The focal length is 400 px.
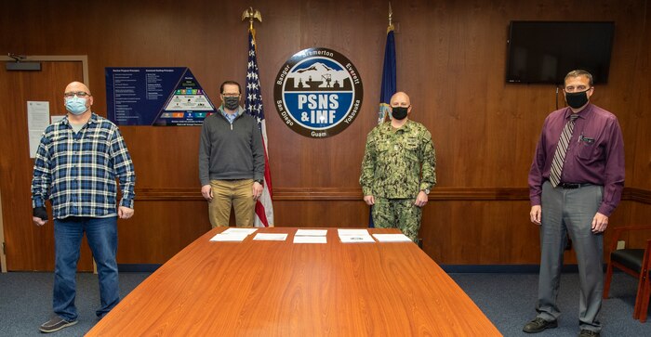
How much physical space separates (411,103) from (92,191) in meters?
2.72

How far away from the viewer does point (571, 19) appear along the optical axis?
371 cm

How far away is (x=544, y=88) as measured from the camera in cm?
376

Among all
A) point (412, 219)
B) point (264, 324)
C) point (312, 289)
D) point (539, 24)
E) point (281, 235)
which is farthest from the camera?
point (539, 24)

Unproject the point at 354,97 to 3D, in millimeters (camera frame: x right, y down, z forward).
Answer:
(277, -667, 3744)

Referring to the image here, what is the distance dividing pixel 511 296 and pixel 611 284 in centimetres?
103

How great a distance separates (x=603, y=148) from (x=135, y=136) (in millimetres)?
3746

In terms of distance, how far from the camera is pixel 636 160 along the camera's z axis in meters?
3.78

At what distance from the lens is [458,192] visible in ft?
12.5

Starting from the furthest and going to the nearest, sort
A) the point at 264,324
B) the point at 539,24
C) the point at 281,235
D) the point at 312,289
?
the point at 539,24 > the point at 281,235 > the point at 312,289 > the point at 264,324

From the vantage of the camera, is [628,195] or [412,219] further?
[628,195]

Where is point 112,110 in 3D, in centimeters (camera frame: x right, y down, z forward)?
(-201, -54, 374)

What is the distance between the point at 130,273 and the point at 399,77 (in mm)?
3187

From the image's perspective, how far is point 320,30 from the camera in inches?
146

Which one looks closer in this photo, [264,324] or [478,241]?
[264,324]

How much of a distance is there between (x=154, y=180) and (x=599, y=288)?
3.65m

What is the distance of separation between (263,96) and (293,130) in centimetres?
43

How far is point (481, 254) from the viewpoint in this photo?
3.89m

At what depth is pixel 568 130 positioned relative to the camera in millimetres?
2451

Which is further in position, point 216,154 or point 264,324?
point 216,154

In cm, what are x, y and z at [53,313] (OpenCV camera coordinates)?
(-196, 104, 286)

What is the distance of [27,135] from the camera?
3.74m

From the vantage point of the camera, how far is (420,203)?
2.93 m
